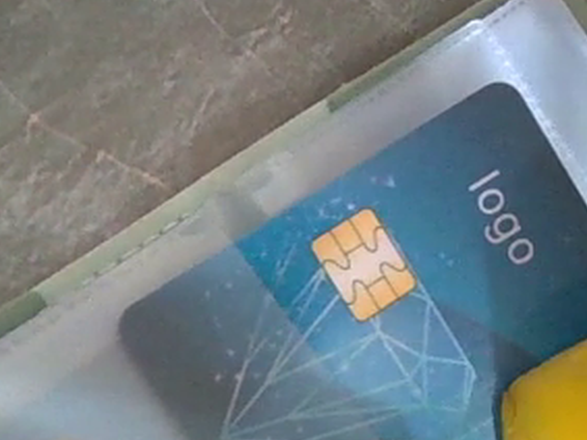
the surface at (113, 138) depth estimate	10.5 centimetres.
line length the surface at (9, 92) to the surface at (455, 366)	6.1 centimetres.
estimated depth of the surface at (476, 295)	9.5 centimetres.
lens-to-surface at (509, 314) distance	9.5 centimetres.
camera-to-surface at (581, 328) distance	9.5 centimetres.
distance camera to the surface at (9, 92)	10.2 centimetres.
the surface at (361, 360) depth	9.3 centimetres.
